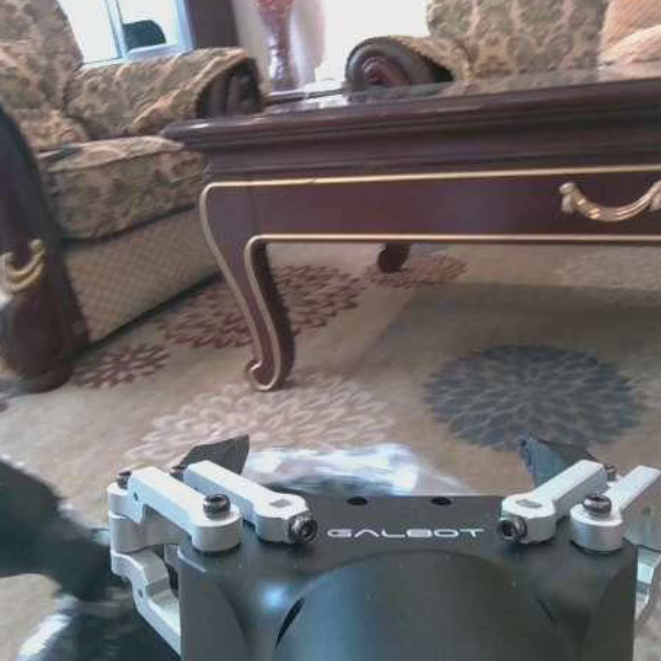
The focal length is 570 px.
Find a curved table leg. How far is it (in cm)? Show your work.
Position in the image: (227, 218)
Edges: (220, 188), (280, 385)
Apparent span = sqrt((280 - 220)^2 + (385 - 188)^2) = 206 px
True span: about 39.0 cm
Distance from the camera = focal length * true span / apparent span = 570 * 39.0 / 206 = 107.9 cm
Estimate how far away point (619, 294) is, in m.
1.37
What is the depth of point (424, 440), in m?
0.92
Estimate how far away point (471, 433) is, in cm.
92.5
